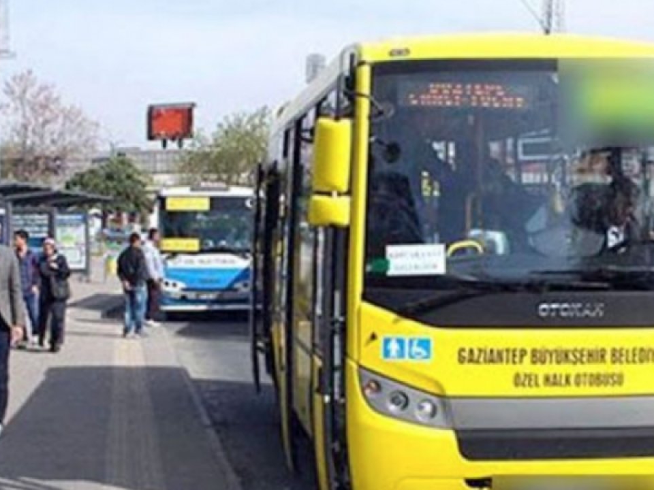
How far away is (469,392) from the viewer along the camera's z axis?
21.3 feet

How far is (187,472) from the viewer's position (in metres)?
9.26

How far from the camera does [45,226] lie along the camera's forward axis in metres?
32.8

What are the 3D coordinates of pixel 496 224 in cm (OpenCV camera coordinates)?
(86, -10, 656)

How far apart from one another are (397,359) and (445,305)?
0.36 m

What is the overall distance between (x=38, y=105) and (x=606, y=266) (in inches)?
2535

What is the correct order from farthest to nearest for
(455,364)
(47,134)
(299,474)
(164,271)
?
1. (47,134)
2. (164,271)
3. (299,474)
4. (455,364)

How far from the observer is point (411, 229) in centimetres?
661

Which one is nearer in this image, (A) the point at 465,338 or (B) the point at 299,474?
(A) the point at 465,338

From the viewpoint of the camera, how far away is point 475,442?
21.3ft

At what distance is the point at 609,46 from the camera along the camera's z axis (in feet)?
22.5

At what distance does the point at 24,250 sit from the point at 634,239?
12.4 m

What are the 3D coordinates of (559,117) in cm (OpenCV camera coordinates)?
(120, -66, 665)

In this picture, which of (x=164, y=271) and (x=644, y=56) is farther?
(x=164, y=271)

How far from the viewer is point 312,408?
7.74m

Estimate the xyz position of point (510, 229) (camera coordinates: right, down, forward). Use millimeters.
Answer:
(936, -78, 6567)

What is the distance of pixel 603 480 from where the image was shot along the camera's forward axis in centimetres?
658

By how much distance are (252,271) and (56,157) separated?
56.8m

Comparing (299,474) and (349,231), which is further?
(299,474)

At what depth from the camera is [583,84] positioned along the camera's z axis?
264 inches

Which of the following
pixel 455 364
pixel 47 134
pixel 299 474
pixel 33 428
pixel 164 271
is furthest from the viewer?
pixel 47 134

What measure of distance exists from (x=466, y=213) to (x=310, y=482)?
11.2 feet

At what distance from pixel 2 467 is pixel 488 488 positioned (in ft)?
14.0
